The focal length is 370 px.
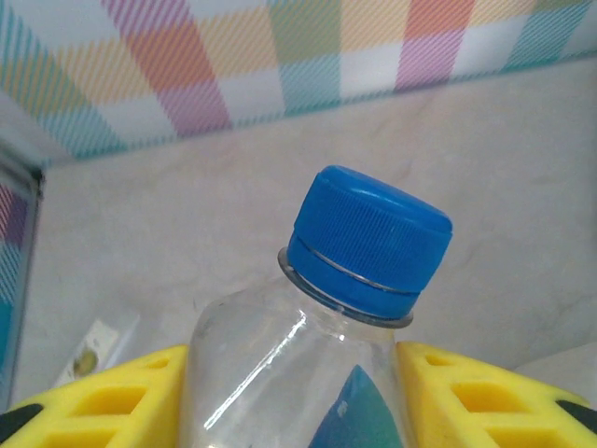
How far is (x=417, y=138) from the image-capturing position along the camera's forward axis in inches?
20.57

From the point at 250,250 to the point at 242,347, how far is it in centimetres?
40.5

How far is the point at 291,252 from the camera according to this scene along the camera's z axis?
0.080 metres

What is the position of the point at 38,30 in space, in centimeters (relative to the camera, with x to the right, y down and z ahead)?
(-28.3, -21.7, 40.4)

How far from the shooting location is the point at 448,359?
79 mm

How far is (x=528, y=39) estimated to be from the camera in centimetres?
53.1

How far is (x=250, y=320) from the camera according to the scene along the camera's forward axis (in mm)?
77

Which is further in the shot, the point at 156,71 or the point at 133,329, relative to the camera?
the point at 156,71

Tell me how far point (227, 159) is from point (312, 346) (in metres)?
0.495

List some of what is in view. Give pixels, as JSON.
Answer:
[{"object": "clear blue-capped bottle", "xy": [322, 327]}]

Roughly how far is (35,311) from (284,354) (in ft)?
1.731

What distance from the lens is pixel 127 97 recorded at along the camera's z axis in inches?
19.81

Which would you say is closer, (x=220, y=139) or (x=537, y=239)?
(x=537, y=239)

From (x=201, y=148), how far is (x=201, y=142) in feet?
0.040

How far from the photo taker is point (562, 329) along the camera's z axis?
40.0 centimetres

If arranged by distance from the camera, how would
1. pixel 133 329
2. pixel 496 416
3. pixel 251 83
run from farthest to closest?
pixel 251 83, pixel 133 329, pixel 496 416

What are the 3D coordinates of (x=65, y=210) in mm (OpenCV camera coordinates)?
(-333, -22, 532)

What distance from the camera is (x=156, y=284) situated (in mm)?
470
